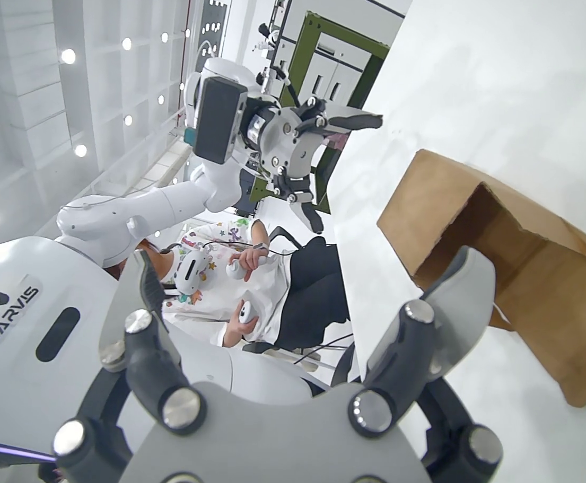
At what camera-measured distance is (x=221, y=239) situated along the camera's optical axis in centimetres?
97.8

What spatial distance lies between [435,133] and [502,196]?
0.20 meters

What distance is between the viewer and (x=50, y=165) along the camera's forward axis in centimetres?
377.2

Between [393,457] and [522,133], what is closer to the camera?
[393,457]

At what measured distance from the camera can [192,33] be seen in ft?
17.49

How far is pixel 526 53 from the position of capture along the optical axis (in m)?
0.20

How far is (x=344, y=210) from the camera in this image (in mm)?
547

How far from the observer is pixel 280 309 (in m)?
0.88

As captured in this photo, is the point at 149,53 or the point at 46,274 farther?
the point at 149,53

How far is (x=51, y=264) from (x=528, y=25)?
0.61m

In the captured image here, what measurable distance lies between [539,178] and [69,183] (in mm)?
5896

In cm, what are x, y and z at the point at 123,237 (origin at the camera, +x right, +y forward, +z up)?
(-34.9, 50.2, 1.0)

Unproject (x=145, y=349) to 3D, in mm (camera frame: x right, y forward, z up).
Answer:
(-42, 70, -30)

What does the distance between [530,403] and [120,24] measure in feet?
19.98

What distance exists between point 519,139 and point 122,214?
0.61 m

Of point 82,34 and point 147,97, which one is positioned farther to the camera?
point 147,97

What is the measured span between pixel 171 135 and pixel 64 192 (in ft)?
9.49

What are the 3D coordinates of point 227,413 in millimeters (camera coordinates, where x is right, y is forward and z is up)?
(-15, 58, -40)

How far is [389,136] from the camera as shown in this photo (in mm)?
420

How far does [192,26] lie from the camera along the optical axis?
523.3cm

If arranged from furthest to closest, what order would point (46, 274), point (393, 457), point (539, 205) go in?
point (46, 274), point (539, 205), point (393, 457)

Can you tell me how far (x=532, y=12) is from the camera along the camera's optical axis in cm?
19.7

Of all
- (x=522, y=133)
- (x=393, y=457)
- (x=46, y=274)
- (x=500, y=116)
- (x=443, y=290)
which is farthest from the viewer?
(x=46, y=274)
